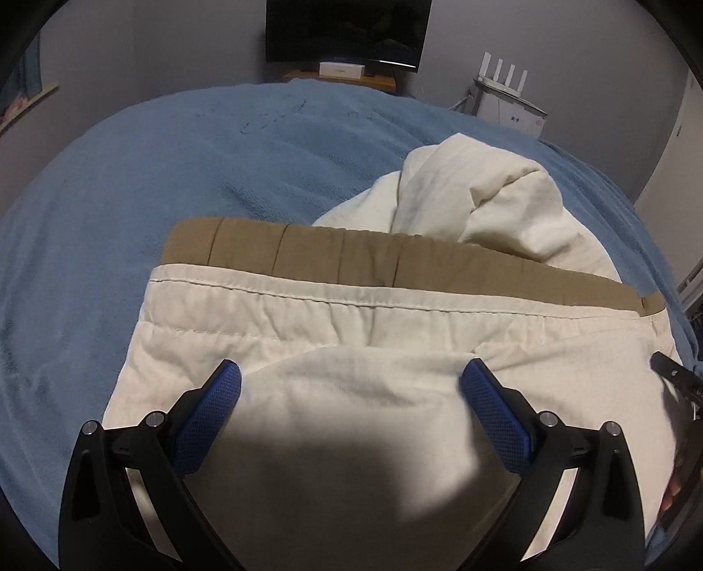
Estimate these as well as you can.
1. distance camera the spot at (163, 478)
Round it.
It's 4 cm away.
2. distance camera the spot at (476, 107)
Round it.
It's 95 cm away.
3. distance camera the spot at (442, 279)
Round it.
It's 11 cm away.
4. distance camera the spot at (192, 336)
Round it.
It's 10 cm away.
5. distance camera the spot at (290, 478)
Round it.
It's 8 cm away.
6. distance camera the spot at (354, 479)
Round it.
It's 8 cm away.
